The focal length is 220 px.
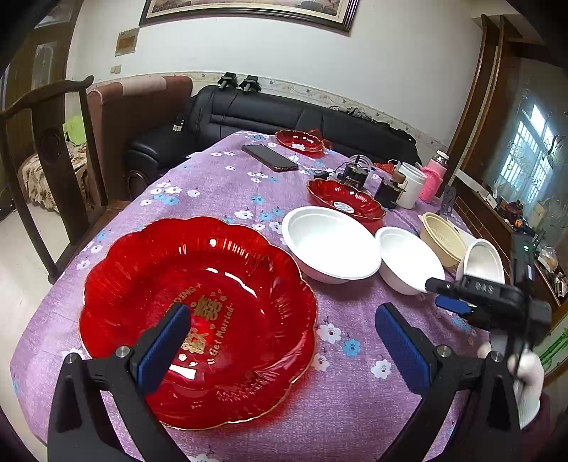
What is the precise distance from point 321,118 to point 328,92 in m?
0.32

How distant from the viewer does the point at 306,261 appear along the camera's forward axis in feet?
0.73

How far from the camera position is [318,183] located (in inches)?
17.41

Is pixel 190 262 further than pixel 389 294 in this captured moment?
No

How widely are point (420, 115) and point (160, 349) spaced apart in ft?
6.98

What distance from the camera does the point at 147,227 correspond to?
0.20 m

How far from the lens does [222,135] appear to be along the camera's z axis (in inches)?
53.75

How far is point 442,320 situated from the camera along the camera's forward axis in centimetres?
25.3

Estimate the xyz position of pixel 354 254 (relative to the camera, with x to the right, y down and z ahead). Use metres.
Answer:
(0.097, 0.021, 0.290)

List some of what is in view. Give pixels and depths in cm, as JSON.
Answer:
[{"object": "wider white bowl", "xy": [330, 245], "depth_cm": 30.9}, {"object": "pink bottle", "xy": [433, 178], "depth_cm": 56.7}, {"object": "big red plate", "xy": [199, 313], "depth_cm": 18.9}, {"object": "counter", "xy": [227, 185], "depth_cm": 37.2}, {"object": "white jar", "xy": [412, 185], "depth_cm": 48.4}, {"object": "dark phone", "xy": [270, 157], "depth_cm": 52.6}]

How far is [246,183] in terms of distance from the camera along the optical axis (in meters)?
0.39

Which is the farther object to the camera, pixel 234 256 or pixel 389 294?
pixel 389 294

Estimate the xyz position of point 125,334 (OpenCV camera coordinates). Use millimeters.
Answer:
(-140, 84, 142)

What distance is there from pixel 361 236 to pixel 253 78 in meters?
1.65

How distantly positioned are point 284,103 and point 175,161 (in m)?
0.85

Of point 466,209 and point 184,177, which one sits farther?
point 466,209

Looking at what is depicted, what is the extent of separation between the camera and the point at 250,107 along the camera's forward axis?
1.32 metres

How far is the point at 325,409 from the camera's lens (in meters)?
0.14
